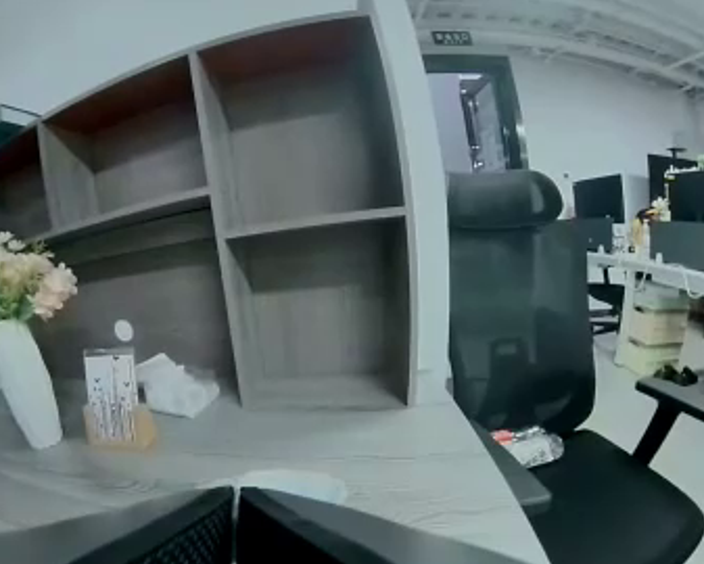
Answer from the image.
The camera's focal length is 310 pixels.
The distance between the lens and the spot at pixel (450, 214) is 851 mm.
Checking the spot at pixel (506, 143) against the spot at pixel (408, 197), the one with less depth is the spot at pixel (408, 197).
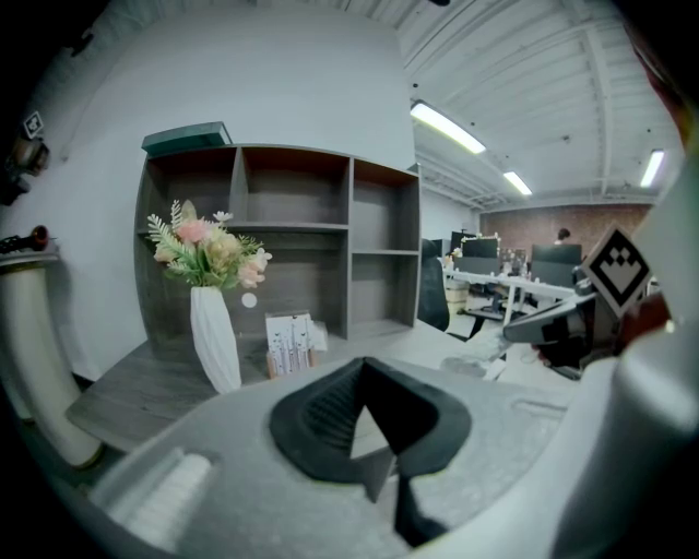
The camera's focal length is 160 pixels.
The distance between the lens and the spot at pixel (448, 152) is 2159 mm.
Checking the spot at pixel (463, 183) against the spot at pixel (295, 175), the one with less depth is the spot at pixel (295, 175).
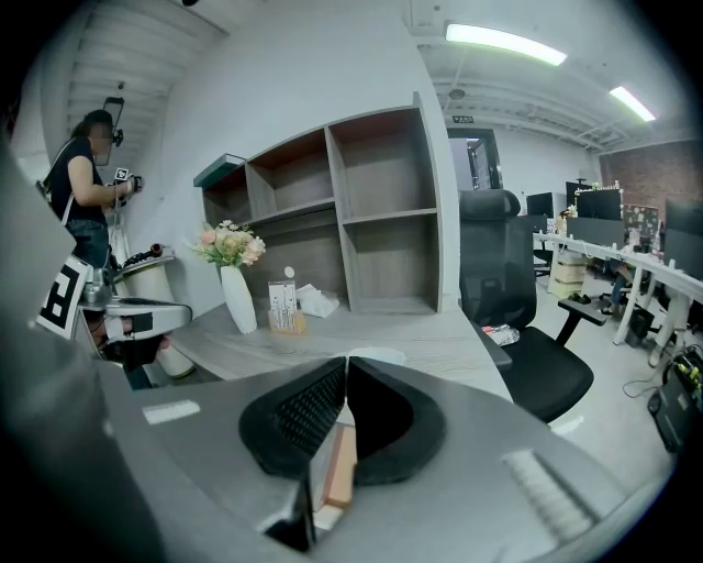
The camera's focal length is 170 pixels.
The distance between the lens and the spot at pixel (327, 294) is 531 mm.
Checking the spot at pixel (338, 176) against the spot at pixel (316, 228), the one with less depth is the spot at pixel (338, 176).
